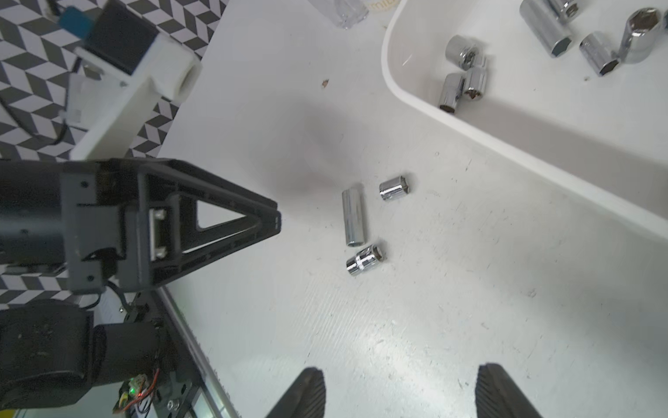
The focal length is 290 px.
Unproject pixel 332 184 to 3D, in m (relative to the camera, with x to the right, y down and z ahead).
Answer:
(0.001, -0.022, 0.291)

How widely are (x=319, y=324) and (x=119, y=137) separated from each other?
192mm

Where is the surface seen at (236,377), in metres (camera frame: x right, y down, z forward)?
(-0.095, 0.159, 0.314)

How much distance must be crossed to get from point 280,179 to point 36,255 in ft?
0.635

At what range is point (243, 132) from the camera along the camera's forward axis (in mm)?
399

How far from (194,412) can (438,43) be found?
16.53 inches

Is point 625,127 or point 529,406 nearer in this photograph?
point 529,406

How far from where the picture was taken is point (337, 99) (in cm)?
31.0

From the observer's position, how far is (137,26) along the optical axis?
0.609ft

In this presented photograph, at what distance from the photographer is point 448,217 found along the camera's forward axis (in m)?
0.214

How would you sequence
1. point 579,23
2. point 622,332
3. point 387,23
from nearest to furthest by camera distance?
1. point 622,332
2. point 579,23
3. point 387,23

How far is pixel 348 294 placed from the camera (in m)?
0.254

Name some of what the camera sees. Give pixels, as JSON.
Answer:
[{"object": "white storage box", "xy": [531, 151]}]

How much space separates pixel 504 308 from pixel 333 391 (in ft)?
0.491

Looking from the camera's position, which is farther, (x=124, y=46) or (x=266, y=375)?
(x=266, y=375)

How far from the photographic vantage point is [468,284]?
7.72 inches

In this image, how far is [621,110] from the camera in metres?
0.159

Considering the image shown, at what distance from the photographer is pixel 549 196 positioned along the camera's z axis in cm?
17.5
